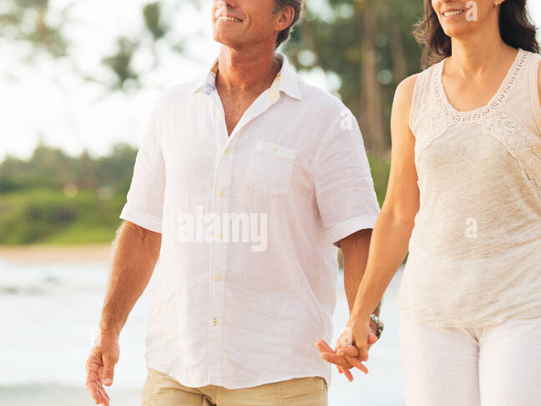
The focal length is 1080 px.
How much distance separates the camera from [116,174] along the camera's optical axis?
50.0 metres

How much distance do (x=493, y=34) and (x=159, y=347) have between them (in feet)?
4.09

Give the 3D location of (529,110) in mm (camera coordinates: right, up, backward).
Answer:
(654, 231, -2791)

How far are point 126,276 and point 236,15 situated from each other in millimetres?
844

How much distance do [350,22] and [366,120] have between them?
14.4ft

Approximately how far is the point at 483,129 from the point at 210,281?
2.76ft

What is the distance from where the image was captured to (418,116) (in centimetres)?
293

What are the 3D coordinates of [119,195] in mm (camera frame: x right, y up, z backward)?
(-6570, 348, -47172)

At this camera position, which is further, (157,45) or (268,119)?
(157,45)

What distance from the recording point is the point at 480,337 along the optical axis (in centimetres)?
274

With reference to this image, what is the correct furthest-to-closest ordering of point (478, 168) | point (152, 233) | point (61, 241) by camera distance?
point (61, 241), point (152, 233), point (478, 168)

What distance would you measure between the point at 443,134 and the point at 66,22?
47.0 m

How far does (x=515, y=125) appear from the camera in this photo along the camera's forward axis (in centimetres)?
279

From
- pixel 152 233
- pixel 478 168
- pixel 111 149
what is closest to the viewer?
pixel 478 168

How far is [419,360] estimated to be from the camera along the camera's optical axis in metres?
2.77

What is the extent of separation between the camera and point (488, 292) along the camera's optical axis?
2702 mm

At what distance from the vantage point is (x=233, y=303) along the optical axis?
3.00 metres

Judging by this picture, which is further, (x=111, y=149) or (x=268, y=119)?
(x=111, y=149)

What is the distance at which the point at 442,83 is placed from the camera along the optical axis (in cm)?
295

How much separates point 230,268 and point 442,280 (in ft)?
1.98

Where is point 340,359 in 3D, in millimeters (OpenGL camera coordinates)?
(185, -414, -2862)

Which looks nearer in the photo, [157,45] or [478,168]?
[478,168]

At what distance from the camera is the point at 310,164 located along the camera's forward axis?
3.09m
